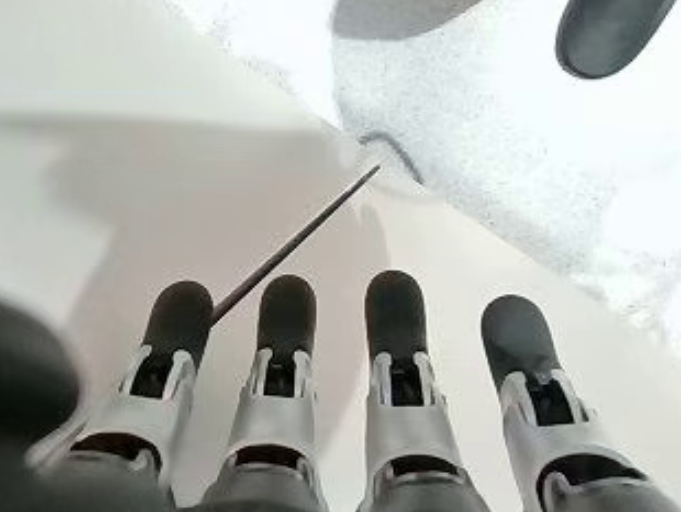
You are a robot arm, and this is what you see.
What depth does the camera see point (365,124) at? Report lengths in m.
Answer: 0.574 meters
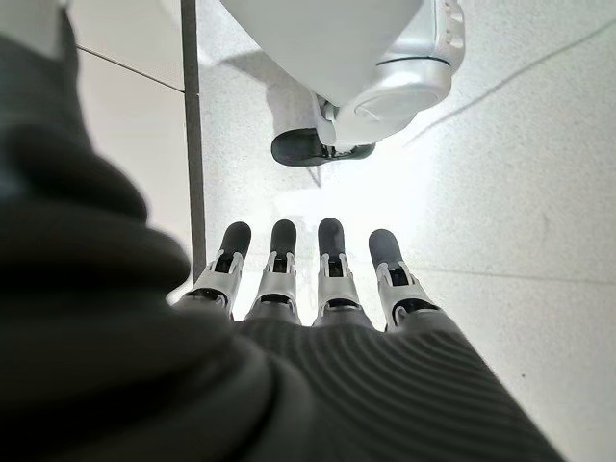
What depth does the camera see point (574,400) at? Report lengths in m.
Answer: 0.518 meters
